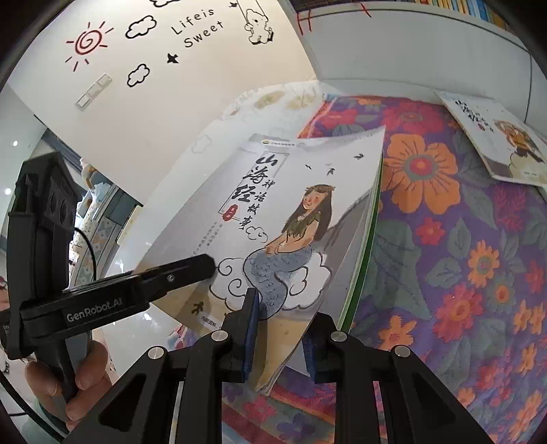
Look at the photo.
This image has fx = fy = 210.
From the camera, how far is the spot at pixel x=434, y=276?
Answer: 5.2 inches.
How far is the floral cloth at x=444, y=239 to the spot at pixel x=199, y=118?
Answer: Estimated: 57.8 inches.
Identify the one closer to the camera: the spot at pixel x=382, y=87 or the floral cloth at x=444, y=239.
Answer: It looks like the floral cloth at x=444, y=239 is nearer.
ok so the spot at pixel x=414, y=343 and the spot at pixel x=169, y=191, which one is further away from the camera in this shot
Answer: I'd go with the spot at pixel x=169, y=191.
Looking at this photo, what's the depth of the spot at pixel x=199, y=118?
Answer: Its depth is about 46.1 inches.
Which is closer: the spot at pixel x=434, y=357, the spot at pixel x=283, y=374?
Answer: The spot at pixel x=434, y=357 is closer to the camera.
